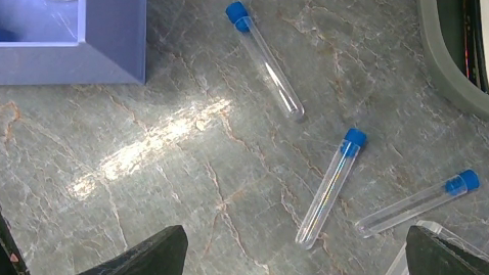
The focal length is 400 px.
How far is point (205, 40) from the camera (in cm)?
27.5
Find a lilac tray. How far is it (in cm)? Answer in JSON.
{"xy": [87, 40], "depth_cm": 20.0}
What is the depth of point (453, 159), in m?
0.266
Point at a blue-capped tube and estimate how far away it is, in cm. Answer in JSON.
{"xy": [355, 139], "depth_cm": 25.7}
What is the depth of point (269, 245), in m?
0.266
